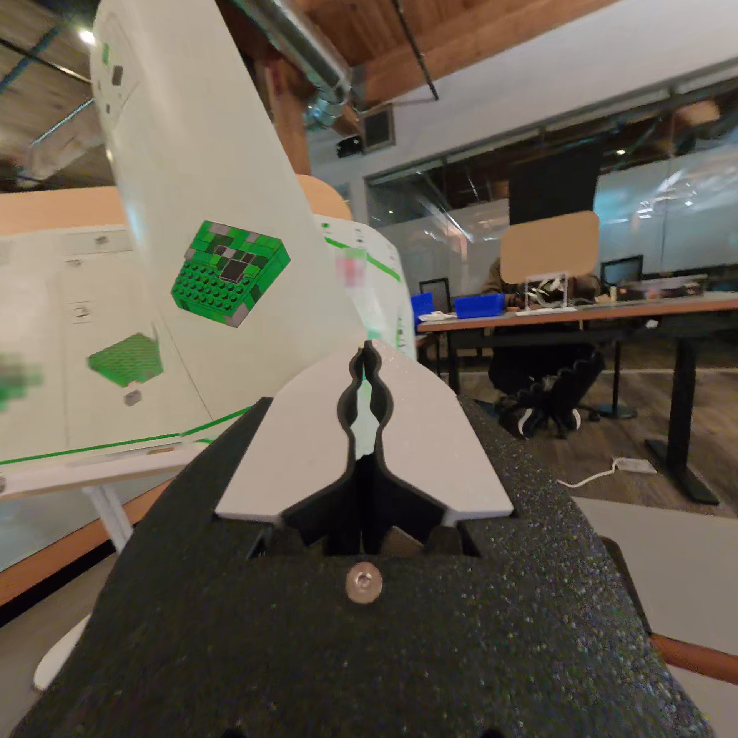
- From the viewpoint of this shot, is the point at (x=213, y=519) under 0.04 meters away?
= No.
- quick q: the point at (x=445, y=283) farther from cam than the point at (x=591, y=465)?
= Yes.
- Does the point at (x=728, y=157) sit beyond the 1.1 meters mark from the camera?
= Yes.
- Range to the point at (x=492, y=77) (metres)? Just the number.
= 2.91
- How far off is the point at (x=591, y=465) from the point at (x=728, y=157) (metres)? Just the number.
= 2.88
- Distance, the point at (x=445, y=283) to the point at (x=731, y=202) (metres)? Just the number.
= 2.42
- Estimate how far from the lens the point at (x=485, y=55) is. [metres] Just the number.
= 2.85
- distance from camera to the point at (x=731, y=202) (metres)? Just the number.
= 2.52
